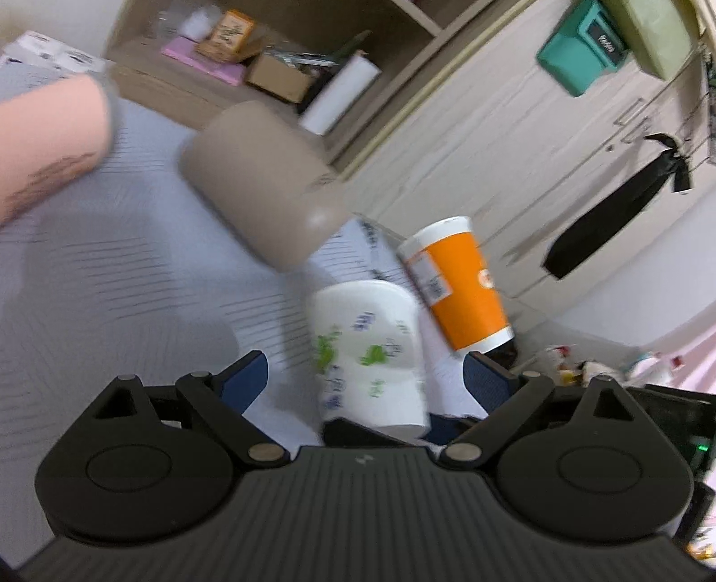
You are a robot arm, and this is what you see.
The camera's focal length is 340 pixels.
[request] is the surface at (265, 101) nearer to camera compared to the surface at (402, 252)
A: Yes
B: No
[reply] B
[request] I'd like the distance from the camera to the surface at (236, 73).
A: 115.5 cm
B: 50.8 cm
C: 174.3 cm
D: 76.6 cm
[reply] B
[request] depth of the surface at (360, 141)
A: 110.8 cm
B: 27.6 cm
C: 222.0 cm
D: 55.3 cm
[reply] D
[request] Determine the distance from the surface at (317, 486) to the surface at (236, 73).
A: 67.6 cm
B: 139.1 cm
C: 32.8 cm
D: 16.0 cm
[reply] A
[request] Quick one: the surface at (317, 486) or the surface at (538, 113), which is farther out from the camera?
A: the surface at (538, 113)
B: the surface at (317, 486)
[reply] A
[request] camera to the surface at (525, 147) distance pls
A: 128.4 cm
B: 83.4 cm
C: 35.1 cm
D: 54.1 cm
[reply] D
